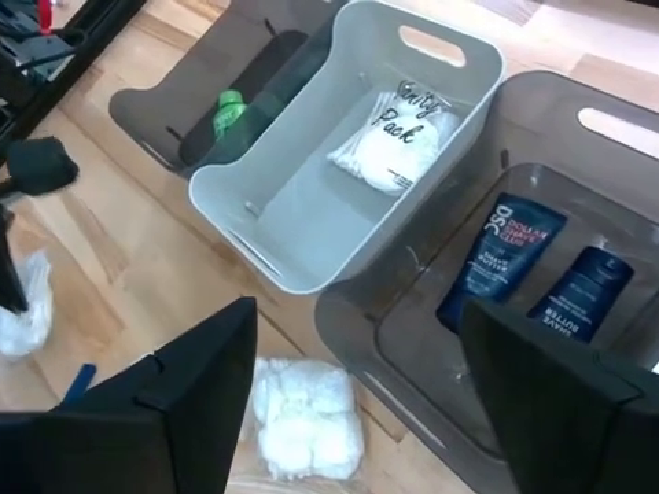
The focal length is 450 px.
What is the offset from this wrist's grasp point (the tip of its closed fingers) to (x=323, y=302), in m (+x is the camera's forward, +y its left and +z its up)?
(0.140, 0.013, -0.013)

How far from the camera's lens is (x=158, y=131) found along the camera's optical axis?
42.4cm

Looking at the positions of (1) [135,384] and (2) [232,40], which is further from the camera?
(2) [232,40]

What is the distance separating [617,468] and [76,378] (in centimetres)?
41.8

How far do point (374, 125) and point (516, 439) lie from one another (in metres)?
0.285

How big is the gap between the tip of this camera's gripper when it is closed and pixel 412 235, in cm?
18.8

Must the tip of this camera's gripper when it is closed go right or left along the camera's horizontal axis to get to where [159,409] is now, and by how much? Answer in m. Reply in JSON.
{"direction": "left", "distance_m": 0.032}

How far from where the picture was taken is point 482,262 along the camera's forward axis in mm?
281

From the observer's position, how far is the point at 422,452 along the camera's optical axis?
276 mm

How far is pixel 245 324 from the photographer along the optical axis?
91 millimetres

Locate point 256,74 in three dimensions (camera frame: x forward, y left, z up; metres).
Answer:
(0.444, 0.073, 0.172)

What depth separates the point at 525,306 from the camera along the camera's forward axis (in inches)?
11.15

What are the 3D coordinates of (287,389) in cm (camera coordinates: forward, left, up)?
(29.2, 2.7, -9.3)

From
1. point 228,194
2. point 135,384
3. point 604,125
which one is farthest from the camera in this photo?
point 228,194

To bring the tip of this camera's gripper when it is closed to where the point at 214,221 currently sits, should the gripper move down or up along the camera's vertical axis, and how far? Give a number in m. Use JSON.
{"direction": "up", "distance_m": 0.035}

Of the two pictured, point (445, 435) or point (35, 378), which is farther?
point (35, 378)

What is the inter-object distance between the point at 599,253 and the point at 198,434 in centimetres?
25.5

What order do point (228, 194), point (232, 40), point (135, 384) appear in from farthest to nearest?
point (232, 40) → point (228, 194) → point (135, 384)

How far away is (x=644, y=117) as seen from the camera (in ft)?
0.743

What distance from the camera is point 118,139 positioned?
489mm

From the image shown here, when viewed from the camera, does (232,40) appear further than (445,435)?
Yes

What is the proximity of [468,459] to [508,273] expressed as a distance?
0.370ft

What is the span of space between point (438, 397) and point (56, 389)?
33.0 centimetres

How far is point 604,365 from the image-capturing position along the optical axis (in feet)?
0.238

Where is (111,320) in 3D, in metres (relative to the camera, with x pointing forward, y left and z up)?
(0.400, 0.195, -0.066)

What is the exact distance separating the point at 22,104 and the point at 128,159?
0.194 metres

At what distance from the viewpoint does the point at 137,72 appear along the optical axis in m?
0.525
